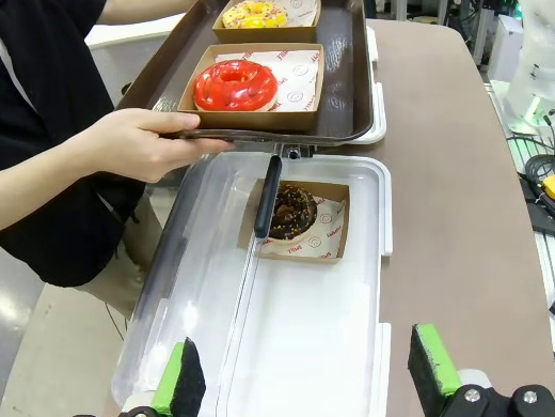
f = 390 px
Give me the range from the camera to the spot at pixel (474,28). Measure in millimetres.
Approximately 2164 millimeters.
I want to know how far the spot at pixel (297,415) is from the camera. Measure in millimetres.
Approximately 403 millimeters.
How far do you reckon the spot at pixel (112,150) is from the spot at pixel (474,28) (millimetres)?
Approximately 2608 millimeters.
